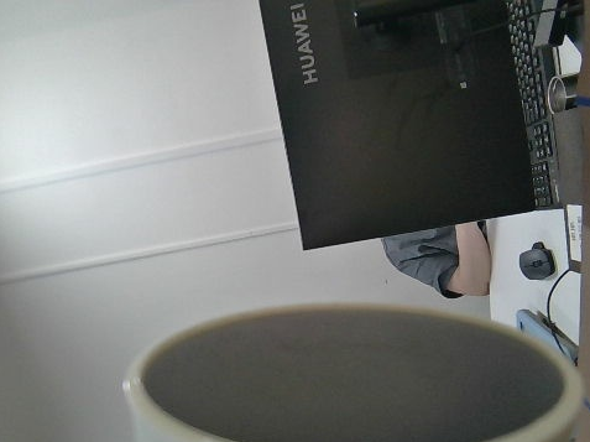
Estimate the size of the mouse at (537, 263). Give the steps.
Physical size ~ 7.0 cm
Opposite edges: (523, 274), (551, 253)
Size in the image = sqrt((551 - 523)**2 + (274 - 253)**2) = 35 px
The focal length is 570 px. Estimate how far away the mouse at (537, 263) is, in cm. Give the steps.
Depth = focal length * physical size / size in the image = 570 * 7.0 / 35 = 114.0 cm
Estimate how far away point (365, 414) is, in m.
0.147
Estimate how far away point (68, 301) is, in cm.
275.3
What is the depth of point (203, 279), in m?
2.733
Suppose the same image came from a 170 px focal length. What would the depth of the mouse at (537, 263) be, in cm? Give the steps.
Depth = focal length * physical size / size in the image = 170 * 7.0 / 35 = 34.0 cm
